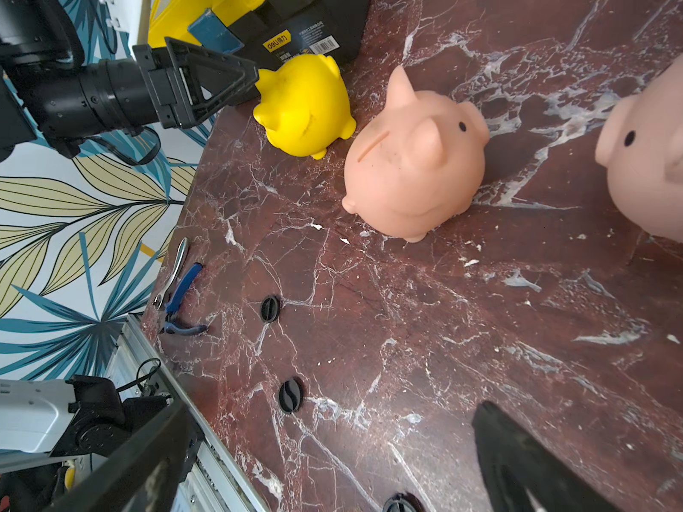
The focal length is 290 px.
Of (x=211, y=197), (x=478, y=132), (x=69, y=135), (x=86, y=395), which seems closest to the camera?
(x=478, y=132)

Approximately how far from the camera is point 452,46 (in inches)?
12.91

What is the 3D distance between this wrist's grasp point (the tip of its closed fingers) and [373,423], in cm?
21.3

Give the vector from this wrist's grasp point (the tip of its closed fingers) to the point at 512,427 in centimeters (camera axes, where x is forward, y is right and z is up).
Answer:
(-1.4, 5.1, 0.5)

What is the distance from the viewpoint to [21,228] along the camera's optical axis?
1.637ft

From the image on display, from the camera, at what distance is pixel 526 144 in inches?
10.31

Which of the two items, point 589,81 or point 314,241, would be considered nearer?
point 589,81

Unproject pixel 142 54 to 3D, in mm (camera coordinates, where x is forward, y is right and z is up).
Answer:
(240, -173, 164)

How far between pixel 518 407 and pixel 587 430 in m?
0.039

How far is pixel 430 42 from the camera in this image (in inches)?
13.64

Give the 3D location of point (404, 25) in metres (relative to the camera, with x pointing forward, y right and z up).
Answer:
(0.377, 0.081, 0.282)

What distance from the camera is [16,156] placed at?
47.4cm

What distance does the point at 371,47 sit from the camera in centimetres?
40.4

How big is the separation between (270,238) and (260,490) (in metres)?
0.298

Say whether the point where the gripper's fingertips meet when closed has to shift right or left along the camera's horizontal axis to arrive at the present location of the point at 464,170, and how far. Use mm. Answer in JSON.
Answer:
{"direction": "right", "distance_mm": 92}

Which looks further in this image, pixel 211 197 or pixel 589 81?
pixel 211 197

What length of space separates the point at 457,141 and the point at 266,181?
33.9 cm

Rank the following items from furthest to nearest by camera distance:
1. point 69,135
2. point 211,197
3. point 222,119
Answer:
point 222,119 > point 211,197 > point 69,135

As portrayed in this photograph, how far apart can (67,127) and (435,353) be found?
399 mm

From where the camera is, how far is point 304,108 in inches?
12.91

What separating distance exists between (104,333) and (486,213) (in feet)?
2.625

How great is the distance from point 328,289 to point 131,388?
49.7 centimetres

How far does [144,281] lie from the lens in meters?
0.677

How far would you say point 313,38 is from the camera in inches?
15.37

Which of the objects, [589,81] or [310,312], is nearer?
[589,81]

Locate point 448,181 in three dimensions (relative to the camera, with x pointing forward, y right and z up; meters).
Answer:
(0.211, 0.077, 0.050)

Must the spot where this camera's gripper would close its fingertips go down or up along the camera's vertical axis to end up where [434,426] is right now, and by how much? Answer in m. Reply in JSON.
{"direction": "down", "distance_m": 0.086}
